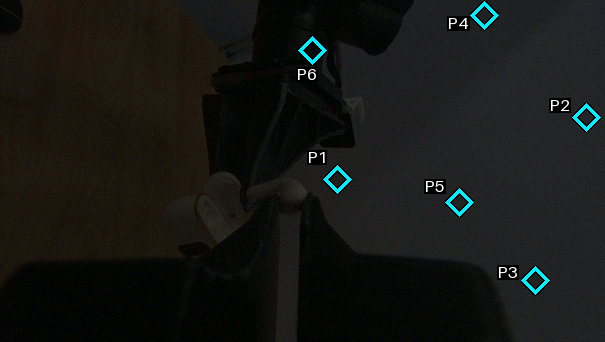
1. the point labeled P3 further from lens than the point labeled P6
yep
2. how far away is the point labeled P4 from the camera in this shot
566 millimeters
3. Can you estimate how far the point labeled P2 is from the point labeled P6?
495 millimeters
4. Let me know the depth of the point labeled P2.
467 millimeters
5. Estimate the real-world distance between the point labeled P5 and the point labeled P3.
145 millimeters
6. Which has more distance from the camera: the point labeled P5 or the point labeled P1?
the point labeled P1
